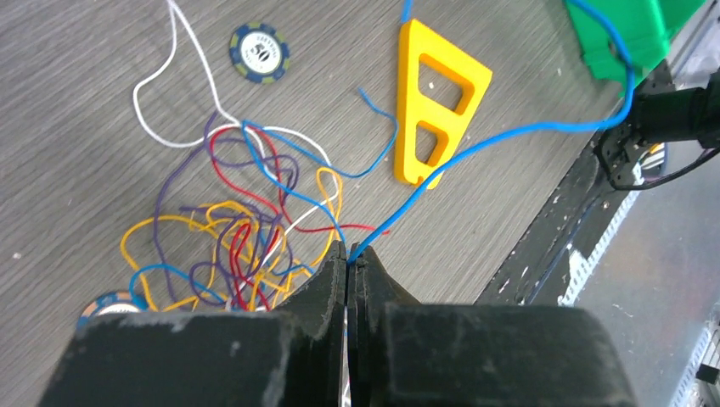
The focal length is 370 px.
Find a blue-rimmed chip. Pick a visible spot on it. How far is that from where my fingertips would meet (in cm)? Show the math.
Where the fingertips would meet: pixel (352, 249), depth ~ 14.9 cm
Blue-rimmed chip: pixel (258, 46), depth ~ 24.7 cm
Forward = object depth - fingertip depth = 24.7 - 14.9 = 9.8 cm
Right of the fingertips ~ -6.5 cm
Down from the fingertips ~ -12.5 cm
Total distance = sqrt(forward**2 + right**2 + down**2) = sqrt(9.8**2 + (-6.5)**2 + (-12.5)**2) = 17.2 cm
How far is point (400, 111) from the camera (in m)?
0.299
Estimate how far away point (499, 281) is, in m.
0.377
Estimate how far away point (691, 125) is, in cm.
41.9
